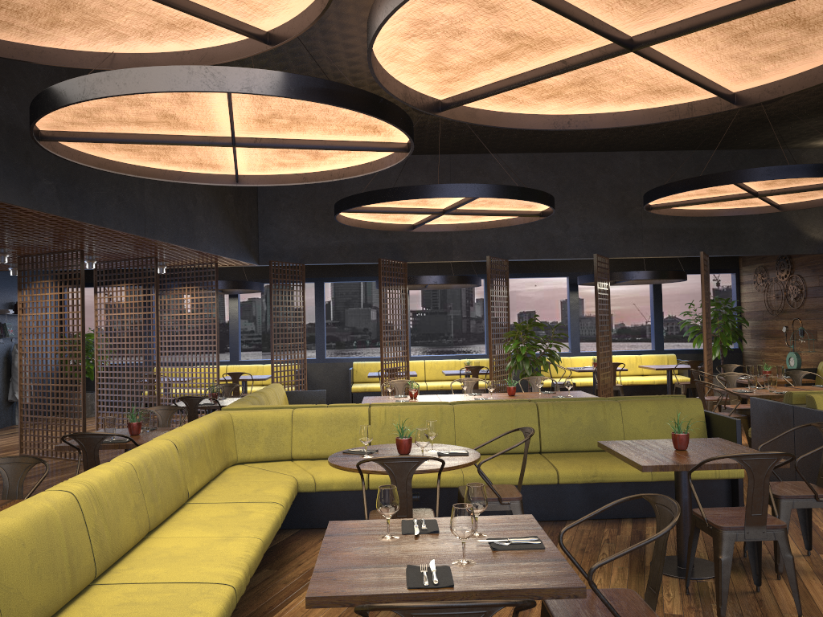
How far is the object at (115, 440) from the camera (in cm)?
563.3
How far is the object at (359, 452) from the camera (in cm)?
488.8
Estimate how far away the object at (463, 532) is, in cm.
256.0
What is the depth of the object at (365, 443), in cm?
471.9
